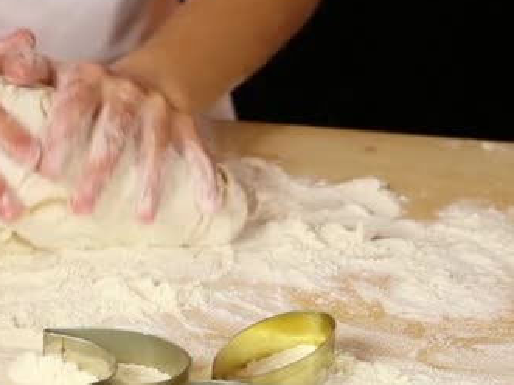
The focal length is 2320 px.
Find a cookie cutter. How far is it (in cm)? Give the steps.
Position in the image: (121, 351)
Edge pixels: (42, 340), (187, 381)
Size in pixels = √((187 - 42)² + (381 - 340)²) = 151 px
Real size ≈ 7.5 cm
Distance from the camera = focal length × real size / size in pixels = 2320 × 7.5 / 151 = 115.2 cm
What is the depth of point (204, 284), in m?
1.289
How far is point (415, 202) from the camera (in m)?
1.429
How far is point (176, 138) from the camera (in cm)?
135.1
